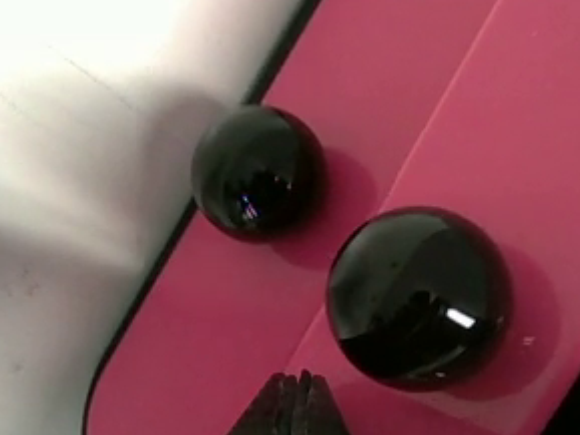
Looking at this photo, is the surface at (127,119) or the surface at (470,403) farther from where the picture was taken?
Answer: My answer is the surface at (127,119).
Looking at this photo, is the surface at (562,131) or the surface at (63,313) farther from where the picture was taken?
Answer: My answer is the surface at (63,313).
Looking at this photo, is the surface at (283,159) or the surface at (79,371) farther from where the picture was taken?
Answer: My answer is the surface at (79,371).
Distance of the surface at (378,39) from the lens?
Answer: The depth is 0.183 metres.
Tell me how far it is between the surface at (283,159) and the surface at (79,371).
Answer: Roughly 0.090 metres in a straight line.
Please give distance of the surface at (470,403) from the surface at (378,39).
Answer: Roughly 0.093 metres in a straight line.
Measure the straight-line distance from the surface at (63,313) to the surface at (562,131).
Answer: Around 0.131 metres, point to point.
